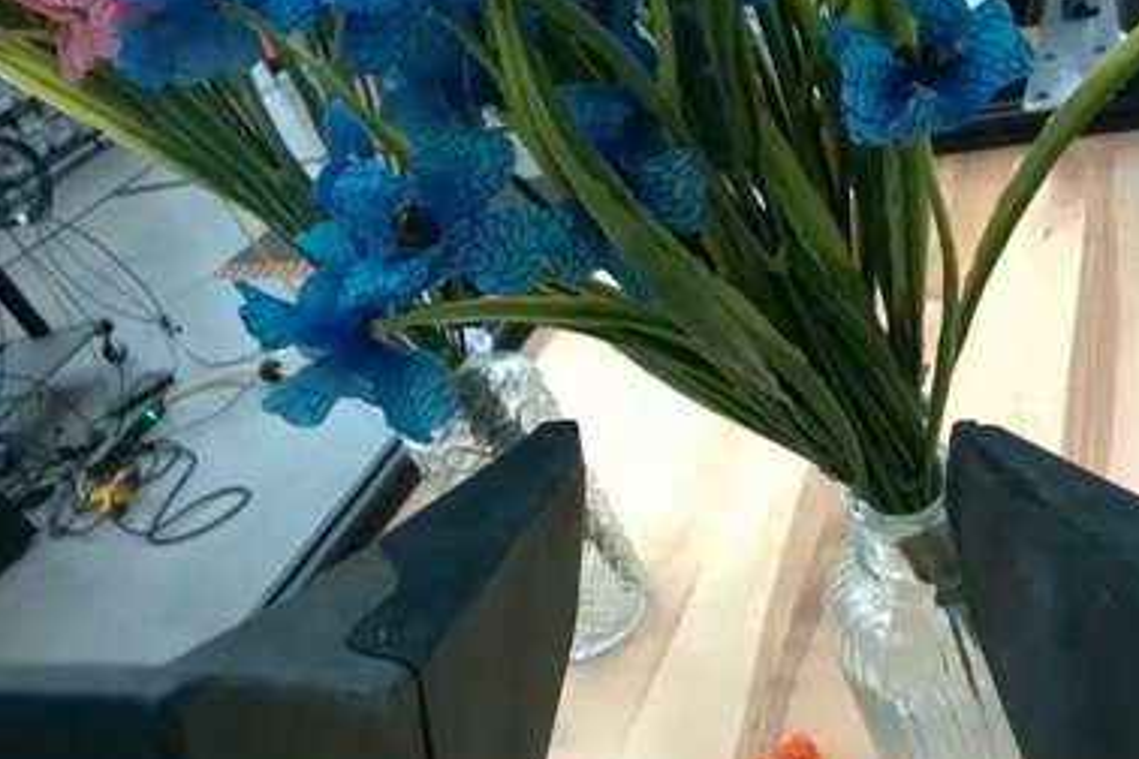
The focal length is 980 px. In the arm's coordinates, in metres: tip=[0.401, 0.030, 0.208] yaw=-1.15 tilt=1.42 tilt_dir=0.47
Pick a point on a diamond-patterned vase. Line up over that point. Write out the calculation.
Diamond-patterned vase: pixel (507, 405)
Going straight down, the gripper lands: below the picture
Gap right in the picture ~ -0.107 m
Gap up in the picture ~ 0.191 m
Picture right, in the arm's axes = (cos(yaw), sin(yaw)) = (cos(-1.15), sin(-1.15)) = (0.408, -0.913)
Picture up, in the arm's axes = (-sin(yaw), cos(yaw)) = (0.913, 0.408)
Move = gap right * picture right + gap up * picture up = -0.107 * (0.408, -0.913) + 0.191 * (0.913, 0.408) = (0.131, 0.176) m
New position = tip + move = (0.401, 0.030) + (0.131, 0.176) = (0.532, 0.206) m
Length of the move = sqrt(0.131**2 + 0.176**2) = 0.219 m
Lined up already (within 0.02 m)? 0.219 >= 0.02, so no
